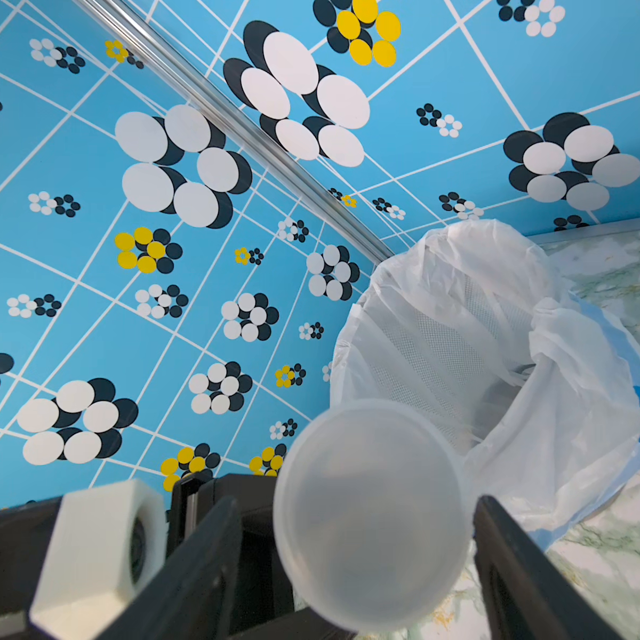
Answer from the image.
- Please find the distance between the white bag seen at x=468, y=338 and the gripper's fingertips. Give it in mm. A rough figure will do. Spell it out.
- three hundred ninety-two millimetres
